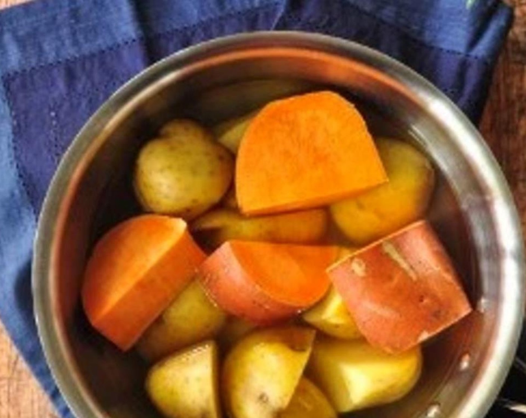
<question>If I'm looking through this camera, how far away is the gold potato near (261,226)?</question>
<answer>29.3 inches.</answer>
<question>How distant is the orange sweet potato flesh near (305,155) from the gold potato near (261,226)?</question>
<answer>1.4 inches.</answer>
<question>How far away does the red sweet potato skin near (402,288) sit from the point where this was shot?</question>
<answer>28.9 inches.</answer>
<question>Estimate how far from the lens the orange sweet potato flesh near (305,155) is.</question>
<answer>29.1 inches.</answer>
<question>Find the distance between the halved potato near (362,373) and the camera.</question>
<answer>29.0 inches.</answer>
